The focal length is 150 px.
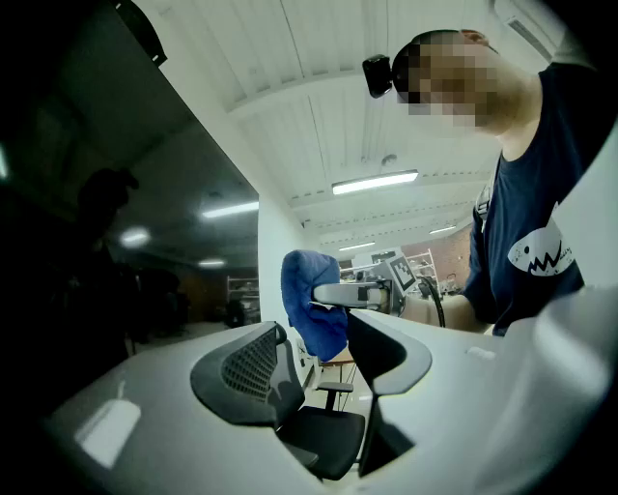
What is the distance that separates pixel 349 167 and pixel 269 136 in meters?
1.203

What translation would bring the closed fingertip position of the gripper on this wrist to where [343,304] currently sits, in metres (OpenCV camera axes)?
(0.034, 0.026, 0.073)

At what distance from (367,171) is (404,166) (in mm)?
651

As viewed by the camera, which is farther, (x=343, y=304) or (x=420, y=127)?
(x=420, y=127)

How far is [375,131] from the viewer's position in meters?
1.431

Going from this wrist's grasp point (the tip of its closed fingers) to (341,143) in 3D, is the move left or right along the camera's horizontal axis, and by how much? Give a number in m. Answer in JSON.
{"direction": "right", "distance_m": 0.363}

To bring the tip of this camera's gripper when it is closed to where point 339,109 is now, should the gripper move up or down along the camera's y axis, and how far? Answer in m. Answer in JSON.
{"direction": "up", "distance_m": 1.430}

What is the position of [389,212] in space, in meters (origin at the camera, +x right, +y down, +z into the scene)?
(2.045, -0.829, 3.537)

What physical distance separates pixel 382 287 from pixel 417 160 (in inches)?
106.75

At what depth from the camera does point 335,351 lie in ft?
0.515

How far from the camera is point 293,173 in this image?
6.667 ft

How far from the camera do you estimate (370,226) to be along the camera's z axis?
400.1 cm

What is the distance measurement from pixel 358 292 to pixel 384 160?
1794 millimetres

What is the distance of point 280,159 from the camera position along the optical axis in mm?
1739

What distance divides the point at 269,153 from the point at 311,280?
6.320 ft

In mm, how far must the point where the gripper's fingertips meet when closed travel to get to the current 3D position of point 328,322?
73

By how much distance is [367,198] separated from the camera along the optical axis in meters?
2.878

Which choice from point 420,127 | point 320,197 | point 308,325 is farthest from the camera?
point 320,197

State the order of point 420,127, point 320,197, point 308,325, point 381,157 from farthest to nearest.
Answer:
point 320,197 → point 381,157 → point 420,127 → point 308,325

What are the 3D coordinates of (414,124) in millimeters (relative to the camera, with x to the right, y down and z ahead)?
(1275, -1480, 1279)

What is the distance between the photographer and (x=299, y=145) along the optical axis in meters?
1.578

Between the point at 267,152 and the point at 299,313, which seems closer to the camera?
the point at 299,313

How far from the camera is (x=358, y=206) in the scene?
10.323ft

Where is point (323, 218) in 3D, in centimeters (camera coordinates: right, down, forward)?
(30.3, -63.0, 352.7)

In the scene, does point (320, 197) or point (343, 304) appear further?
point (320, 197)

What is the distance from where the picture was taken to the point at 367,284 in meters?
0.197

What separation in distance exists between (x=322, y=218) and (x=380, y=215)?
160.8cm
